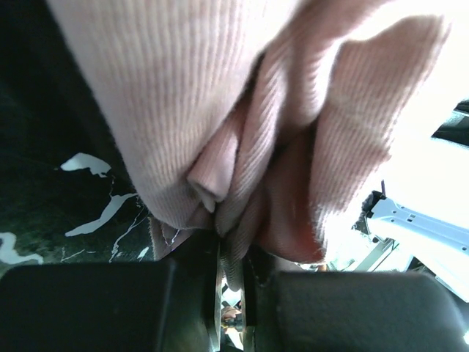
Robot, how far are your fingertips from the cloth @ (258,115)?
3.7 inches
